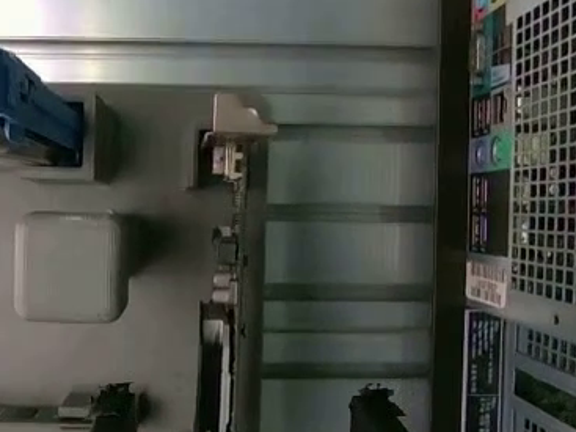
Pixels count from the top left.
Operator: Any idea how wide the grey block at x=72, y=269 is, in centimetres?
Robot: roughly 2.9 cm
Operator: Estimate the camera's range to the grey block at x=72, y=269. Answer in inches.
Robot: 6.4 in from the camera.
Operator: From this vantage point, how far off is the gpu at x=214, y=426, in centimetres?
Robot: It's 22.9 cm away.
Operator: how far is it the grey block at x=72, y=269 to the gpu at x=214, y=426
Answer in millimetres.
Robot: Approximately 100 mm.
